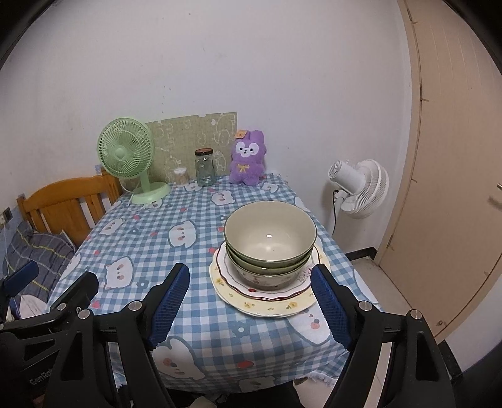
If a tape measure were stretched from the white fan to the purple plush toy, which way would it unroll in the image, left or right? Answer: left
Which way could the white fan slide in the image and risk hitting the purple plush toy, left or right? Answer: left
